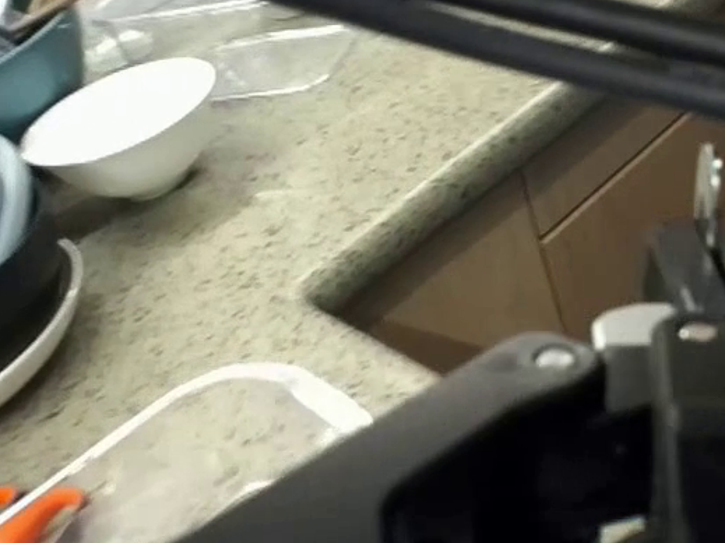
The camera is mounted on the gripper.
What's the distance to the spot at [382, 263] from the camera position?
Around 23.7 inches.
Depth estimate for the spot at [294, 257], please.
23.5 inches.
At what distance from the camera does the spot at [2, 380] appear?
21.1 inches or so.
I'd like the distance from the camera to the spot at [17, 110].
That's 28.0 inches.
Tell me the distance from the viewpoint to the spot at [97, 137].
The camera is 27.1 inches from the spot at [97, 137].
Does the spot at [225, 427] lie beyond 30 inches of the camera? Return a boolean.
False
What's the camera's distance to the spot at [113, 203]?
It's 28.3 inches away.
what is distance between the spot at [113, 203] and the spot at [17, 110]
I'd say 3.3 inches.
